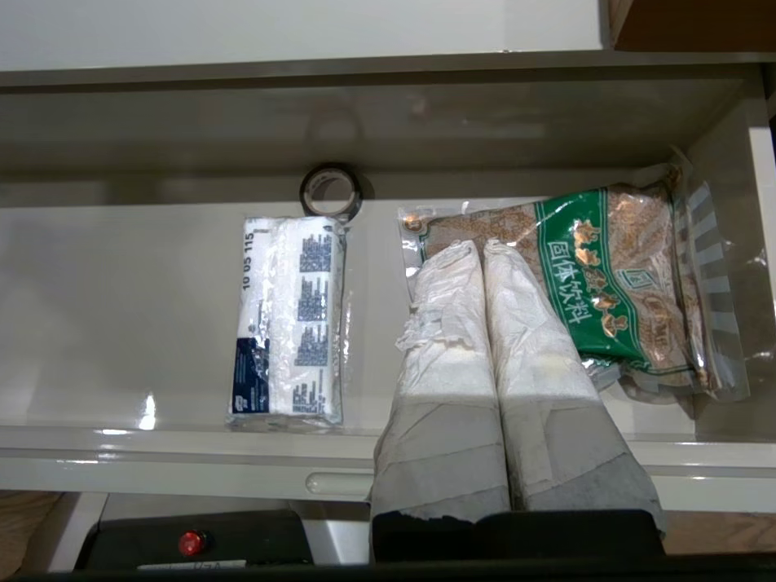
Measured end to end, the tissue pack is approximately 0.179 m.
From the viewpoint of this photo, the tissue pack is 0.466 m away.
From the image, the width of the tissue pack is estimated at 0.091 m.
